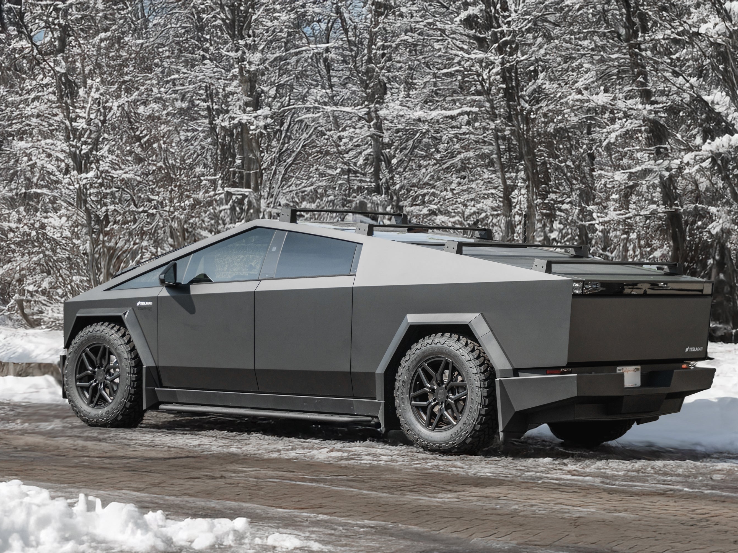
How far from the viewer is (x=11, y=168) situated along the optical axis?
38.8 metres

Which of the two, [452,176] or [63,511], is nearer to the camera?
[63,511]

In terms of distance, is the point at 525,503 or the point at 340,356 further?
the point at 340,356

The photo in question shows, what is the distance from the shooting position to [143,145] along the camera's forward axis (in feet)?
110

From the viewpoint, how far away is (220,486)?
32.3ft

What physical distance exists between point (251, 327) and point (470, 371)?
267 centimetres

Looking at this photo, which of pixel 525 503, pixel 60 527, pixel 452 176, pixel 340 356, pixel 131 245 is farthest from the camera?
pixel 452 176

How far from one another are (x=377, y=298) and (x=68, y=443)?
2482 mm

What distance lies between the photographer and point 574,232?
1400 inches

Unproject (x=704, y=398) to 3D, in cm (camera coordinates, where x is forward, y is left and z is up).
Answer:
(1496, -267, -97)

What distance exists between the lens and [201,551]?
705 cm

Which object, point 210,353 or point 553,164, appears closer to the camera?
point 210,353

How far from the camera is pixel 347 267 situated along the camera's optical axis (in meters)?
12.9

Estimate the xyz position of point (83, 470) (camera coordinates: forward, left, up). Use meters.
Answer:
(10.73, 1.63, -1.11)

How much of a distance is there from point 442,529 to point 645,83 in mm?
21834

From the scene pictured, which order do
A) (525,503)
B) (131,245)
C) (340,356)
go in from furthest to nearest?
(131,245)
(340,356)
(525,503)

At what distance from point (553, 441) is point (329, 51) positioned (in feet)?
75.9

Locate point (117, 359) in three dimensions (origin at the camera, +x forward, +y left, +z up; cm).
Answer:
(1465, 197, -65)

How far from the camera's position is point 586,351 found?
11048 mm

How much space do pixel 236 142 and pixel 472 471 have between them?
1002 inches

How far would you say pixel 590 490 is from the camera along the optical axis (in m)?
9.98

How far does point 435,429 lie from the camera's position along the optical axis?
11.9 meters

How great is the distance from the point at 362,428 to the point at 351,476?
413 centimetres
